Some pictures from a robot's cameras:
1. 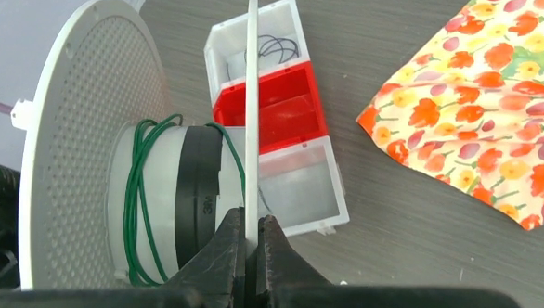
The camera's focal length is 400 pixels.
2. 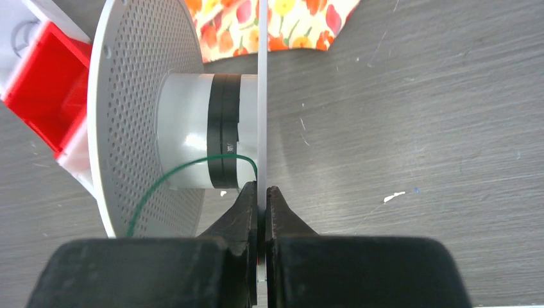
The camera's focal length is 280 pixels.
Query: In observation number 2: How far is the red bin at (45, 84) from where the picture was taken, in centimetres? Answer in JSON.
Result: {"result_cm": 41.1}
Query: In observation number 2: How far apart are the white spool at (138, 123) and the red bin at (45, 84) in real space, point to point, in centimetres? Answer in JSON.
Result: {"result_cm": 39.9}
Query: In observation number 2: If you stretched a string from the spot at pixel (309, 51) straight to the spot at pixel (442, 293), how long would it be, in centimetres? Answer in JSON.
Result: {"result_cm": 36.5}
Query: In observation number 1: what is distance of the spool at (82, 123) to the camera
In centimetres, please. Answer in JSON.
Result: {"result_cm": 14.0}
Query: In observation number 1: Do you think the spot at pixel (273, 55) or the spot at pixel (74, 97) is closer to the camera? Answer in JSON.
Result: {"result": "spot at pixel (74, 97)"}
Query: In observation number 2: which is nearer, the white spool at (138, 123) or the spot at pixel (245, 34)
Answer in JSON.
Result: {"result": "white spool at (138, 123)"}
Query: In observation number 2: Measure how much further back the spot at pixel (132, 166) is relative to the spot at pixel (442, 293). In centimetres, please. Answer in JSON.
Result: {"result_cm": 9.7}
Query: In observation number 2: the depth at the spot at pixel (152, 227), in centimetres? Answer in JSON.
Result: {"result_cm": 15.0}
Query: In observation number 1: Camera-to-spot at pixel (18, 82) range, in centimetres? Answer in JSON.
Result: {"result_cm": 75.0}
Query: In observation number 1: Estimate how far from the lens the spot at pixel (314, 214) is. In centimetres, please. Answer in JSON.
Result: {"result_cm": 60.4}
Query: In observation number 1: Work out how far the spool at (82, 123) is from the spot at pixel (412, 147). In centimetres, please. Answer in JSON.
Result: {"result_cm": 49.6}
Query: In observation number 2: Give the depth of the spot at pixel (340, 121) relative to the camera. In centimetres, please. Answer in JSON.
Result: {"result_cm": 36.1}
